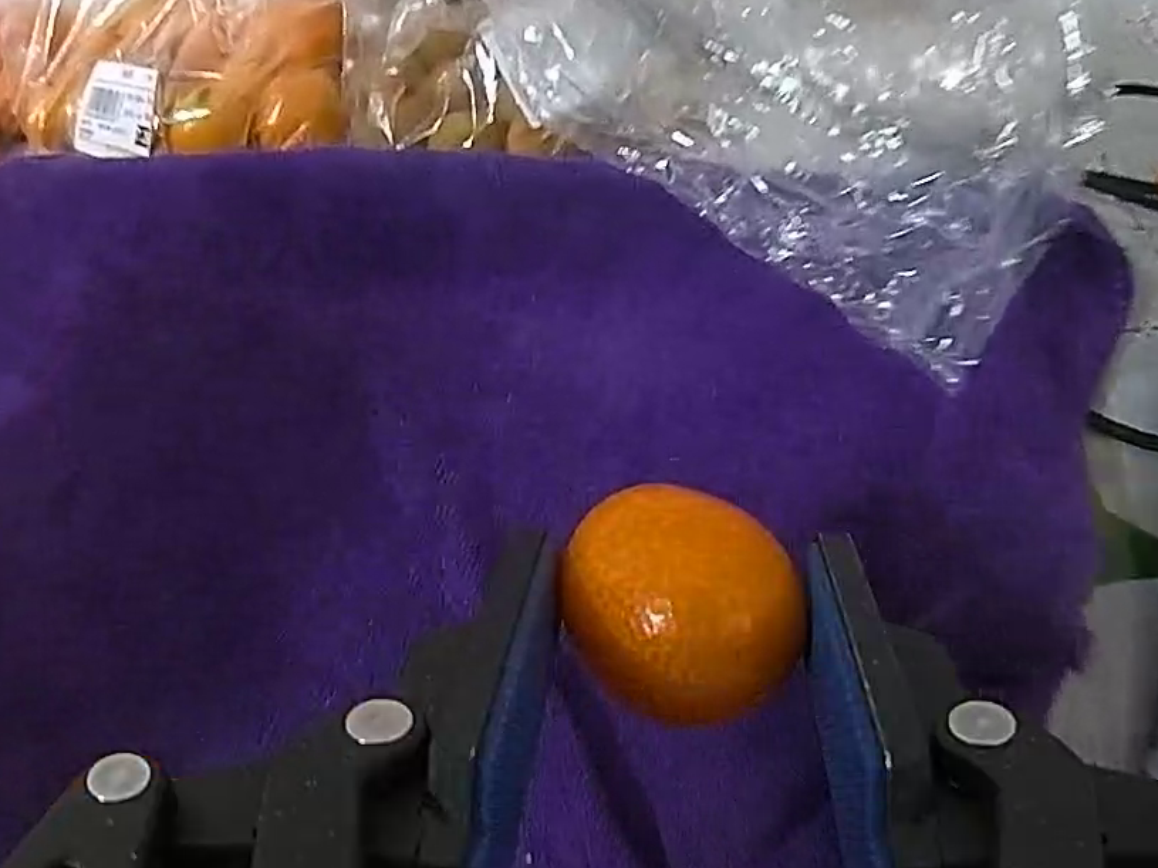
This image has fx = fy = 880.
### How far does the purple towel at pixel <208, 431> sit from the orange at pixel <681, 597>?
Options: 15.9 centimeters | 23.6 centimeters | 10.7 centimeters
15.9 centimeters

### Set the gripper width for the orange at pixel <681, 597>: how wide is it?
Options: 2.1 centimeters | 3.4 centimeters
3.4 centimeters

